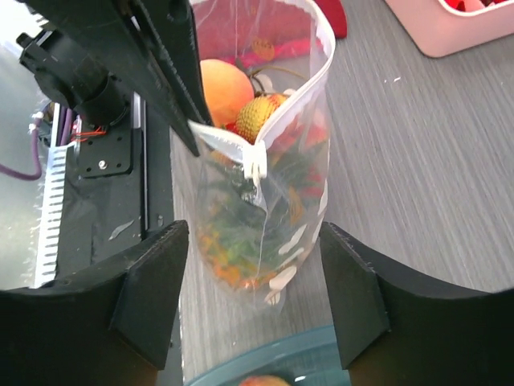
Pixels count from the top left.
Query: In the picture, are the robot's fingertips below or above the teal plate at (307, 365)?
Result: Above.
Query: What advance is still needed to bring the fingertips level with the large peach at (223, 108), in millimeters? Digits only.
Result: 129
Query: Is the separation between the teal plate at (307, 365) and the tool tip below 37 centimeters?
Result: Yes.
